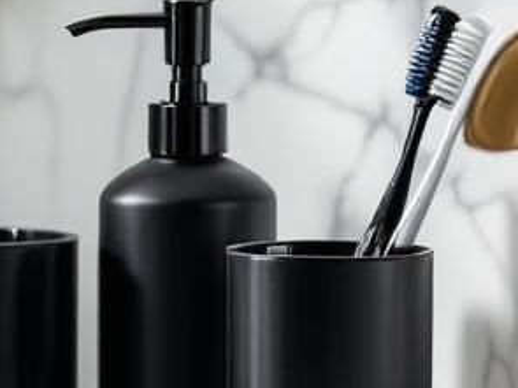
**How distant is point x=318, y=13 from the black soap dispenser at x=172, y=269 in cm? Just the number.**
17

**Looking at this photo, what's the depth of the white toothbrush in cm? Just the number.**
124

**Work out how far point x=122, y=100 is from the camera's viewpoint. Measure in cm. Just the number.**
150

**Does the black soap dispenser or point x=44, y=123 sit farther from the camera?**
point x=44, y=123

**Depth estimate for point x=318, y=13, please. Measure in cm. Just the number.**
138

